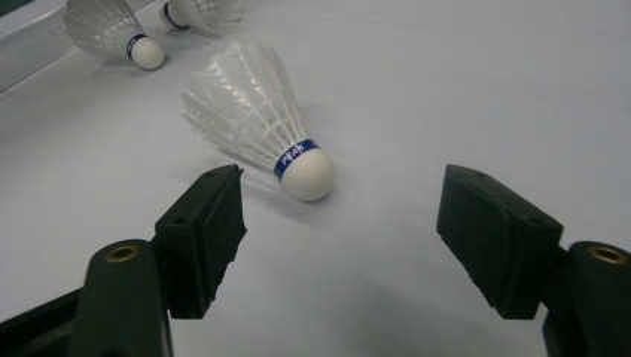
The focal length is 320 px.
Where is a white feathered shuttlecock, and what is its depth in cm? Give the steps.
Pixel: (241, 112)
Edge pixels: (211, 60), (313, 199)
Size in pixels = √((313 - 211)² + (199 - 60)²) = 172 px
Actual size ≈ 8.4 cm
Depth = focal length × actual size / size in pixels = 320 × 8.4 / 172 = 15.6 cm
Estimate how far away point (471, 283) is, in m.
0.123
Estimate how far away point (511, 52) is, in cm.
21.4
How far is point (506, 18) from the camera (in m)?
0.244
